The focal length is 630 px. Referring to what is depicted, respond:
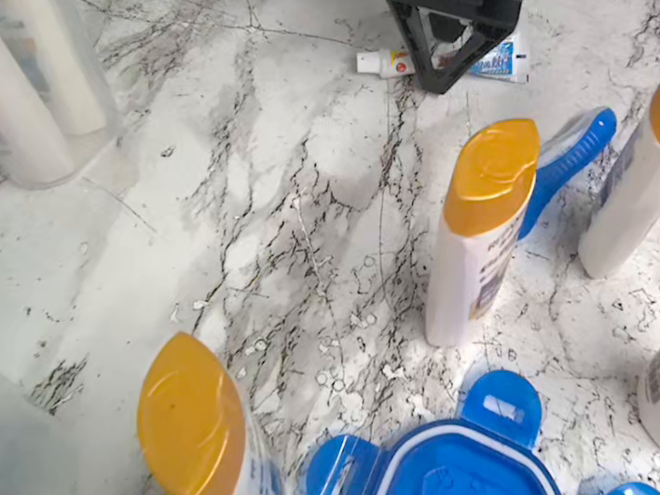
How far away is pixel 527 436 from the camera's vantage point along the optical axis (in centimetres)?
26.2

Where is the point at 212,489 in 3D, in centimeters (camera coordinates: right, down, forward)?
(-2.7, 5.4, 16.0)

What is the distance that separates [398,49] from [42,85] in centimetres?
19.1

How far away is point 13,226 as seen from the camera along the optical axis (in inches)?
12.65

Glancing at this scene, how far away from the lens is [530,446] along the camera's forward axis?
261mm

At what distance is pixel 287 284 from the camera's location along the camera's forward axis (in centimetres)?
30.4

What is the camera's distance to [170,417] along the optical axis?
0.16 metres

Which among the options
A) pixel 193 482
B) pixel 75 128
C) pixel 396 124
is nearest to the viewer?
pixel 193 482

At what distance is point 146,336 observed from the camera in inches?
11.61

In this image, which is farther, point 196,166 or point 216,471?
point 196,166

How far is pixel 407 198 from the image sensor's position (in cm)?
32.3

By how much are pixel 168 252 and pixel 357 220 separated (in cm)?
9.3

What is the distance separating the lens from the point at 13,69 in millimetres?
274

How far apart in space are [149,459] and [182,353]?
2.4 cm

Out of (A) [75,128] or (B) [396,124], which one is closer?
(A) [75,128]

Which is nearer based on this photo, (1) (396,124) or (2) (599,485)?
(2) (599,485)

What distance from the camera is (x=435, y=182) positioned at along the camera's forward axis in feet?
1.07

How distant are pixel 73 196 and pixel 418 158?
17.7cm

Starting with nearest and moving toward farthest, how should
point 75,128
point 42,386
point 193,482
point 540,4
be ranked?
point 193,482 → point 42,386 → point 75,128 → point 540,4

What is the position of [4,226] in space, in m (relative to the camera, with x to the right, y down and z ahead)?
(-0.155, -0.011, 0.322)

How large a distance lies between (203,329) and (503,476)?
0.14 m

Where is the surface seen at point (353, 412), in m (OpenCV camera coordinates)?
(0.012, 0.065, 0.276)

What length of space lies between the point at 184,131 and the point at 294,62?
7.5cm
